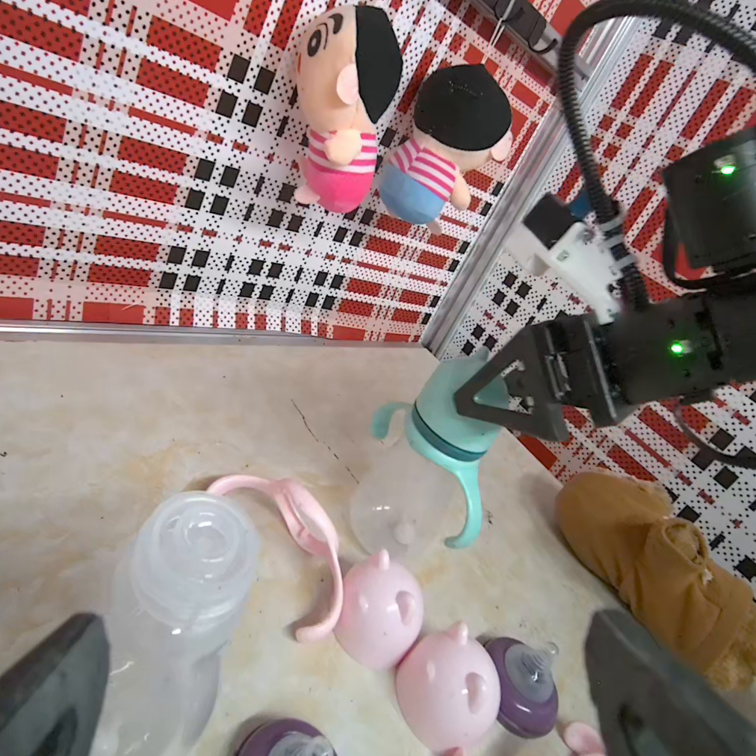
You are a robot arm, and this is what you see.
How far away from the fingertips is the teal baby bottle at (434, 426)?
Approx. 11.9 inches.

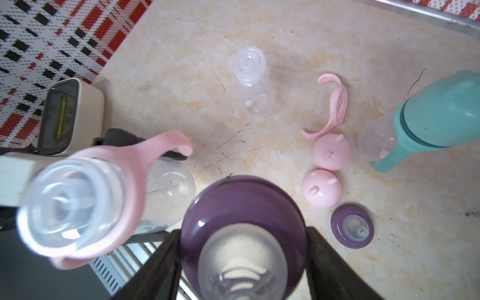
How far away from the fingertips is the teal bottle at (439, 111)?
Approx. 9.4 inches.

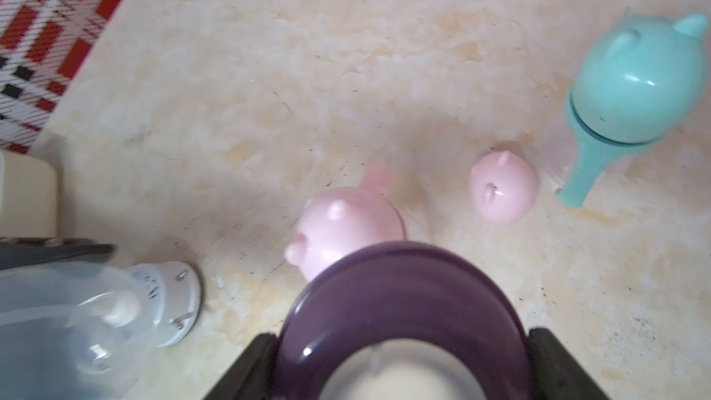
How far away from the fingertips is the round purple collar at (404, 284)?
Approx. 1.0 inches.

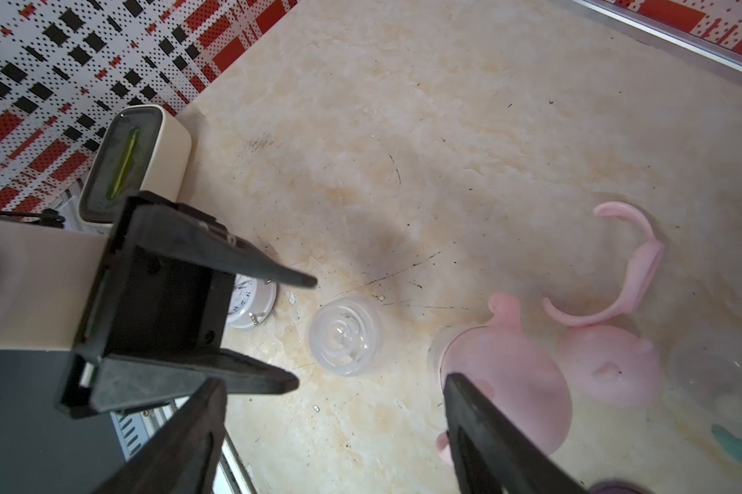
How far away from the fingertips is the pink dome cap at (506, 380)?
Approx. 4.4 inches.

